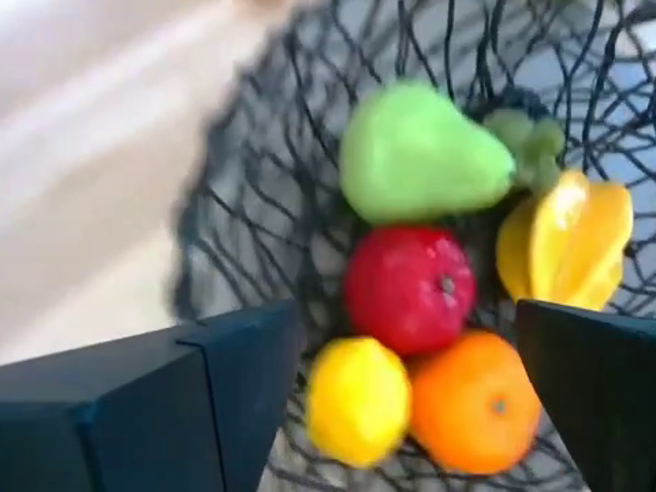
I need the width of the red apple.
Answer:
Measured across, the red apple comes to 6.8 centimetres.
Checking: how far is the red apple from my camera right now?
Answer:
From the look of it, the red apple is 21.7 centimetres from the camera.
